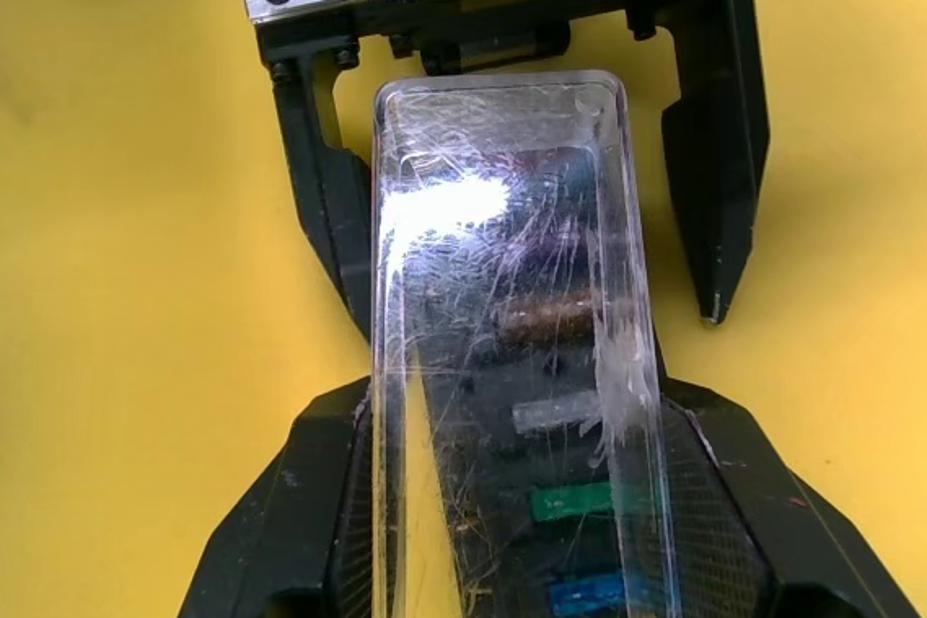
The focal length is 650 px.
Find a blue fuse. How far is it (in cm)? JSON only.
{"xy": [593, 594], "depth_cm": 9.1}
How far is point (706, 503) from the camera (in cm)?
7.0
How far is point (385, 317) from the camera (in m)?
0.093
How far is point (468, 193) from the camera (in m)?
0.097
